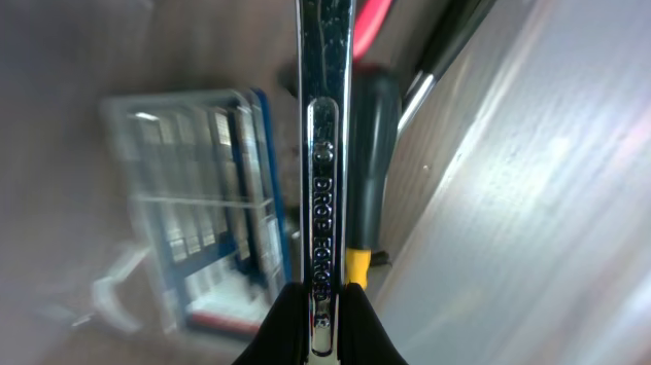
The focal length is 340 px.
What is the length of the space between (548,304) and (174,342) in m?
0.22

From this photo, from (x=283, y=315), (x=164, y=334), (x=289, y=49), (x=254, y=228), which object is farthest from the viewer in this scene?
(x=164, y=334)

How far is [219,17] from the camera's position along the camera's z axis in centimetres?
14.5

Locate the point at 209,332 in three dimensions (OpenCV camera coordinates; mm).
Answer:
(-69, 90, 199)

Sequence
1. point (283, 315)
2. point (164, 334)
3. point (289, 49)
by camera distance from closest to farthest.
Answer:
point (283, 315), point (289, 49), point (164, 334)

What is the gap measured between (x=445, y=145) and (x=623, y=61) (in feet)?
0.27

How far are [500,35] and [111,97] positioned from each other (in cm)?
18.0

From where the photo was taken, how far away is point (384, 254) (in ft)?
0.57

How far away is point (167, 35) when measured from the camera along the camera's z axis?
149 mm

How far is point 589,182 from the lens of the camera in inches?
6.31

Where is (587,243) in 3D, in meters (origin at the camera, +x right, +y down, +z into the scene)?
(0.135, 0.031, 0.170)

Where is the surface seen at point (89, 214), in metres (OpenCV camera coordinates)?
(-0.127, 0.017, 0.178)

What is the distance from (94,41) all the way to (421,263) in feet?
0.63

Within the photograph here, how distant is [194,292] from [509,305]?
178 millimetres

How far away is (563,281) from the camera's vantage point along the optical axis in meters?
0.18

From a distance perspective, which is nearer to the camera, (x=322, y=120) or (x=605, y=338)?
(x=322, y=120)

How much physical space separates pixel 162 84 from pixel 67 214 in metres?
0.09

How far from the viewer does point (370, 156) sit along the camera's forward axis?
0.13 metres

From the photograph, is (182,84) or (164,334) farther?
(164,334)

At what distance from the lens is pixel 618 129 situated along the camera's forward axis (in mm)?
152

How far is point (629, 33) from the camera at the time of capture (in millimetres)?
140

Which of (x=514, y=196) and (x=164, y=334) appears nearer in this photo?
(x=514, y=196)

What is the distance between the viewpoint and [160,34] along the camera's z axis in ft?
0.49
